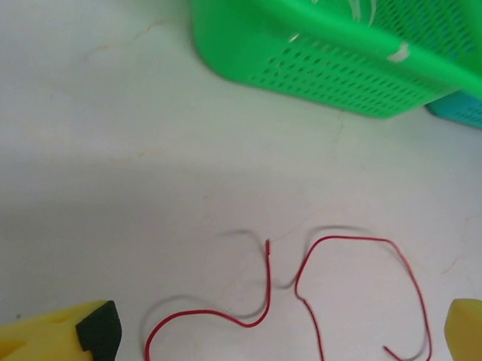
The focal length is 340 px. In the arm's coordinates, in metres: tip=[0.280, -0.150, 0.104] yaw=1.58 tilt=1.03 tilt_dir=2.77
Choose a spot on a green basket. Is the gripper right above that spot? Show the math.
Green basket: pixel (432, 22)
Going straight down, the gripper lands at: (183, 337)
Error right in the picture ≈ 0.177 m
Error up in the picture ≈ 0.266 m
Picture right, in the arm's axes = (cos(yaw), sin(yaw)) = (cos(1.58), sin(1.58)) = (-0.009, 1.000)
Picture up, in the arm's axes = (-sin(yaw), cos(yaw)) = (-1.000, -0.009)
Move = error right × picture right + error up × picture up = 0.177 × (-0.009, 1.000) + 0.266 × (-1.000, -0.009) = (-0.268, 0.175) m
Target = tip + move = (0.280, -0.150) + (-0.268, 0.175) = (0.012, 0.025) m
Distance to move = √((-0.268)² + 0.175²) = 0.320 m
Lined up (within 0.02 m)? 0.320 ≥ 0.02, so no
